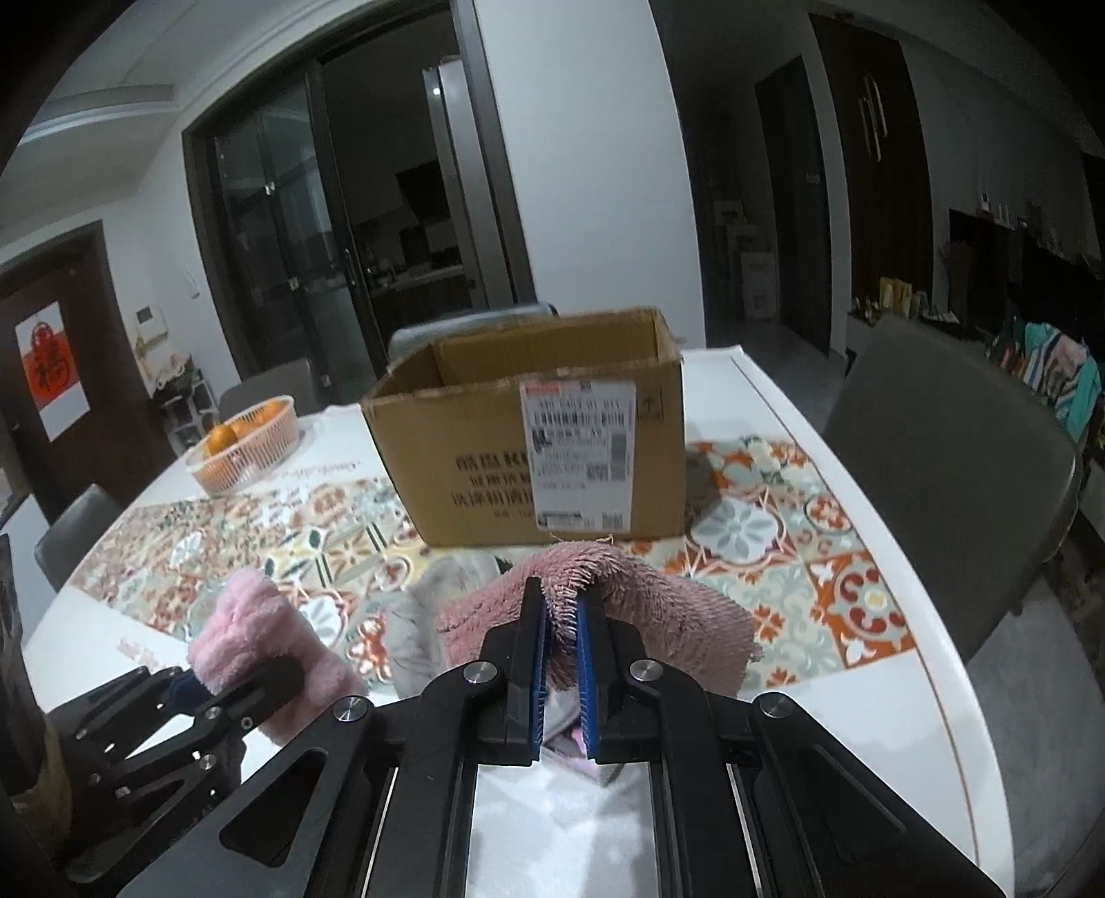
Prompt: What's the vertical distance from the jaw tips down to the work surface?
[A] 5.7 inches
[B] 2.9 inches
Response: [A] 5.7 inches

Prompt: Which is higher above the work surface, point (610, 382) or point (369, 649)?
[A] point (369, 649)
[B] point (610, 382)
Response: [B] point (610, 382)

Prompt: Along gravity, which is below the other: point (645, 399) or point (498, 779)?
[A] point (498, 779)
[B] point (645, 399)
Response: [A] point (498, 779)

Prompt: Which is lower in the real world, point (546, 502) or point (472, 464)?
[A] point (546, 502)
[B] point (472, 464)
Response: [A] point (546, 502)

